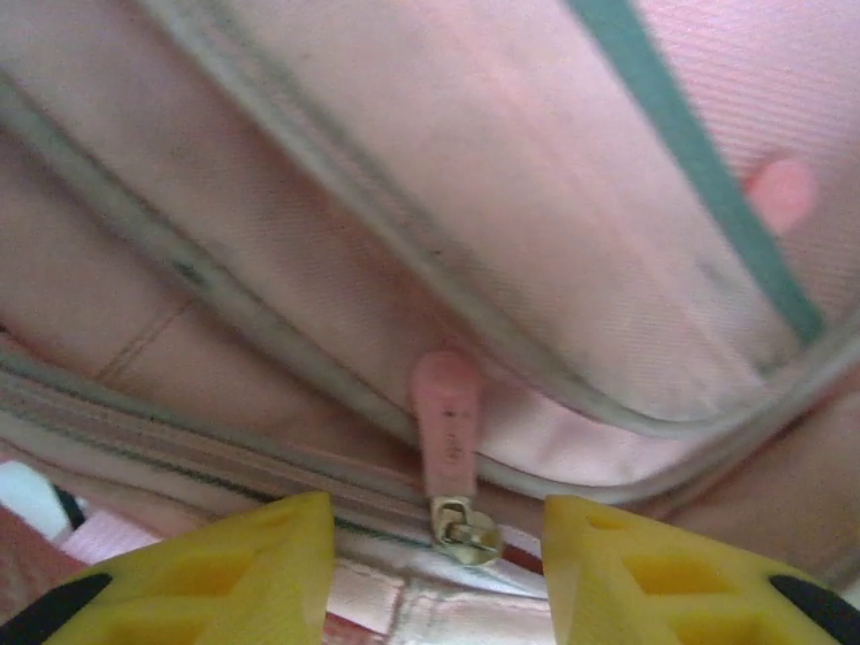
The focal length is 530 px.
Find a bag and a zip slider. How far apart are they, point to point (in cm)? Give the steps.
Bag: at (190, 245), depth ≈ 8.9 cm
Zip slider: at (446, 382), depth ≈ 10.2 cm
Gap across the image ≈ 5.0 cm
Depth gap = 10.2 - 8.9 = 1.3 cm
Distance = sqrt(gap across the image^2 + depth gap^2) = sqrt(5.0^2 + 1.3^2) = 5.2 cm
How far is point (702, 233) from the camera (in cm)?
10.5
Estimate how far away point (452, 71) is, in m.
0.084
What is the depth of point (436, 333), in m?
0.104
